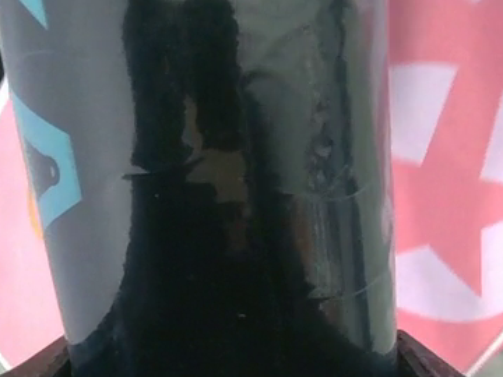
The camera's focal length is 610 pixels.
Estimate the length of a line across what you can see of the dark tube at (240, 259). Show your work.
Real size: about 5.8 cm
Endpoints: (52, 266), (392, 254)
Size in pixels = sqrt((392 - 52)^2 + (266 - 254)^2) = 340 px
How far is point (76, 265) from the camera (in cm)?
9.6
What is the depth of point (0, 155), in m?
0.262
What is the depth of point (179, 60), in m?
0.080
